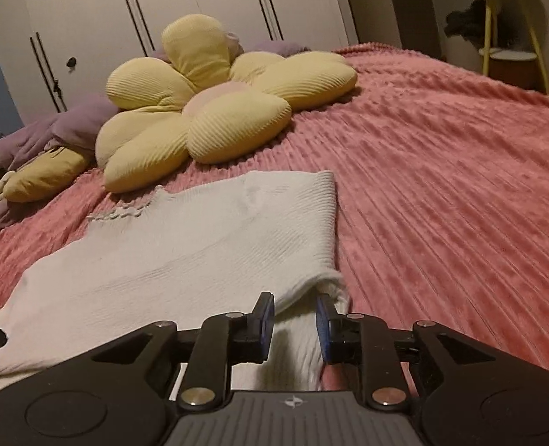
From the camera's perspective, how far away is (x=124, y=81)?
23.20 inches

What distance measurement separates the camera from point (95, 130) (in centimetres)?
67.7

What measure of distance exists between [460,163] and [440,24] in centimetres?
302.4

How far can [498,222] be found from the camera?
0.176 m

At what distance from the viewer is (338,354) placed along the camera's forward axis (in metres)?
0.091

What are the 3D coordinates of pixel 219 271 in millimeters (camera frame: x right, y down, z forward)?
(-40, 35, 230)

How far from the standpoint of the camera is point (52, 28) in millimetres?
1584

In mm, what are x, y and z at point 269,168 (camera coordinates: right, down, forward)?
(-6, -60, 354)

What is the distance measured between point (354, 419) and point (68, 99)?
2.573 meters

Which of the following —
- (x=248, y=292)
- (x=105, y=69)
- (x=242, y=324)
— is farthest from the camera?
(x=105, y=69)

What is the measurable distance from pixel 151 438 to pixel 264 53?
83.3 cm

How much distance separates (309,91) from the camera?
44.6cm

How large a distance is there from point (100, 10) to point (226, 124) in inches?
81.89

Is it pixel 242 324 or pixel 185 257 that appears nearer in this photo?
pixel 242 324

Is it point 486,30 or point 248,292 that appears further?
point 486,30

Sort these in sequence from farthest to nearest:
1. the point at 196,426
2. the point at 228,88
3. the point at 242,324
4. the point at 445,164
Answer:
the point at 228,88
the point at 445,164
the point at 242,324
the point at 196,426

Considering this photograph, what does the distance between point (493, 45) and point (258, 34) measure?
1479 mm

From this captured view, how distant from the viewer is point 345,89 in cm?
45.9

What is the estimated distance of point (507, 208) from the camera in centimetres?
18.1

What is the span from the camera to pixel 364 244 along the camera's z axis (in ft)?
0.688

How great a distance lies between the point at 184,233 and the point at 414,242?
199mm

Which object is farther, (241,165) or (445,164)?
(241,165)

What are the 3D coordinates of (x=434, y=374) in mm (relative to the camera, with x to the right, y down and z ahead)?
(37, 36, 63)
